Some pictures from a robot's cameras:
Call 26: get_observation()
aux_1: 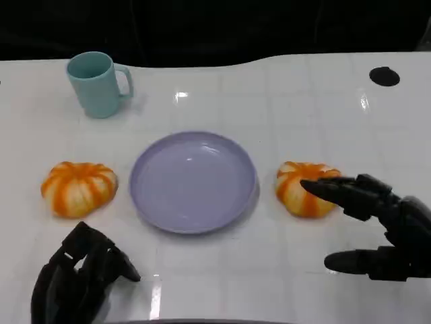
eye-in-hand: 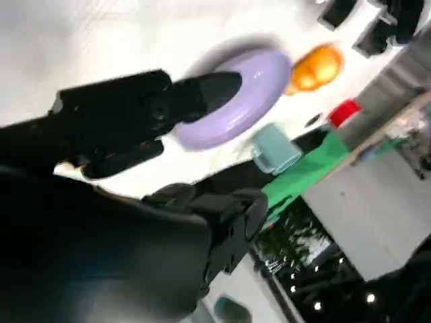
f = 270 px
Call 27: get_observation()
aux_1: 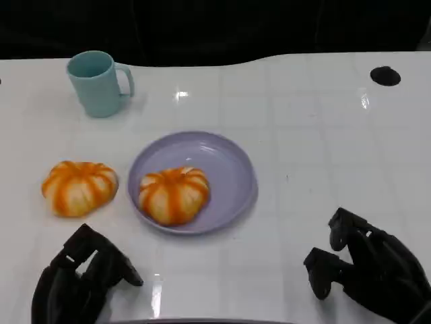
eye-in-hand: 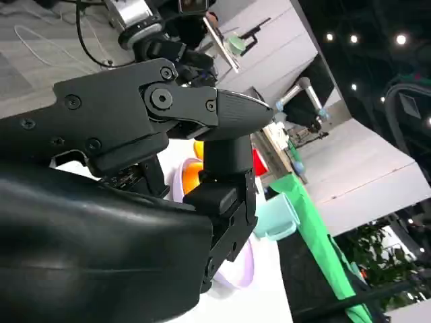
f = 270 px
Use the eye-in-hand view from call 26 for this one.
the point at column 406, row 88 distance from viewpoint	1723mm.
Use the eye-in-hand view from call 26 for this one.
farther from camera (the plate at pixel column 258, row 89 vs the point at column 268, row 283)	The point at column 268, row 283.
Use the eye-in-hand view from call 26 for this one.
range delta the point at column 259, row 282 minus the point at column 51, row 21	2067mm.
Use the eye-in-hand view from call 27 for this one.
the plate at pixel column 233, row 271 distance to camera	368mm.
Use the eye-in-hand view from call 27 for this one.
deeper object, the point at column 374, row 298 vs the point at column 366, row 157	The point at column 366, row 157.
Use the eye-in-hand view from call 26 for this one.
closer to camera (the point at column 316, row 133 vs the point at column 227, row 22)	The point at column 227, row 22.
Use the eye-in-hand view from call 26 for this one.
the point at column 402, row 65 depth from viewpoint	1737mm.
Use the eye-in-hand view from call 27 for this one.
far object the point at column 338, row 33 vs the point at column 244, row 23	The point at column 338, row 33.
